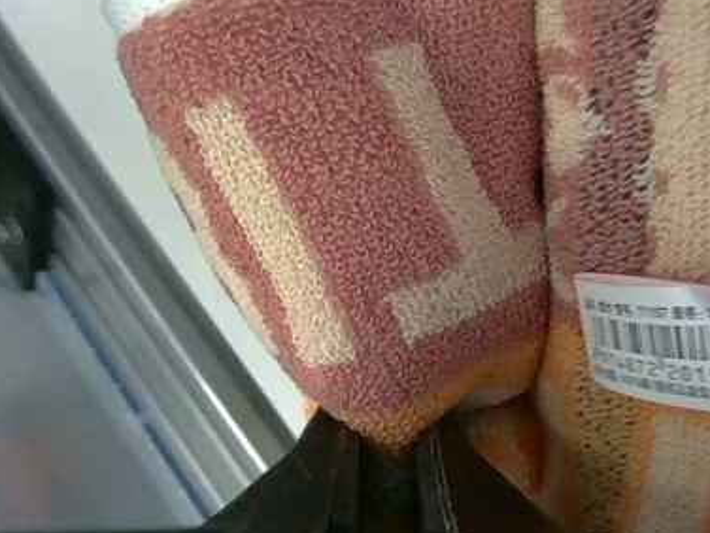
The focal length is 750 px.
Q1. checking depth order, the spot at pixel (431, 378) or the spot at pixel (116, 498) nearer the camera?
A1. the spot at pixel (431, 378)

Q2. checking depth order, the spot at pixel (67, 203) or the spot at pixel (597, 312) nearer the camera?
A2. the spot at pixel (597, 312)

Q3. Distance of the spot at pixel (491, 29) from the lens, in millimetres?
A3. 106 millimetres

Q4. Let me know the depth of the spot at pixel (482, 167). Give it in millimetres.
A4. 108 millimetres

Q5. What's the camera depth reading for the spot at pixel (540, 286), in millimetres?
A5. 114 millimetres

Q6. Using depth, how far is the spot at pixel (431, 378) from the spot at pixel (482, 167), in millimetres?
A6. 32 millimetres

